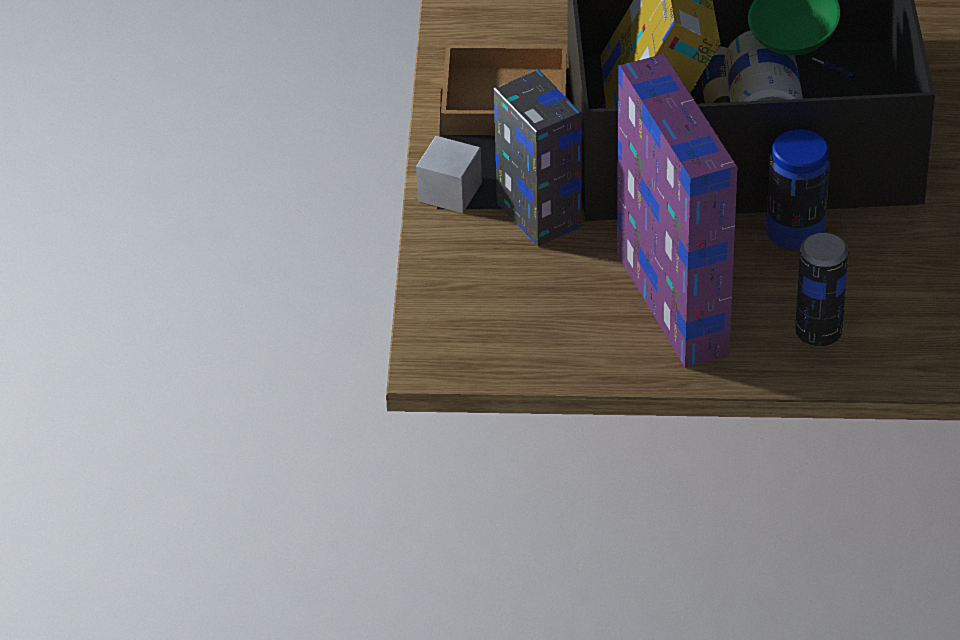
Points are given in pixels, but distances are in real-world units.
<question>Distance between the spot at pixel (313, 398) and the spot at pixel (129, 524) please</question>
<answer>~34 cm</answer>
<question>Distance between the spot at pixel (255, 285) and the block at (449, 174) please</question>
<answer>~103 cm</answer>
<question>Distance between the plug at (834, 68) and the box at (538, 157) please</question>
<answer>~49 cm</answer>
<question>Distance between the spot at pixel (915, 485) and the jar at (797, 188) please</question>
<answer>~89 cm</answer>
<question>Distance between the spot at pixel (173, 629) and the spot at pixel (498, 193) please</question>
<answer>~85 cm</answer>
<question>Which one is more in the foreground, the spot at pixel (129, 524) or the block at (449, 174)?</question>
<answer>the block at (449, 174)</answer>
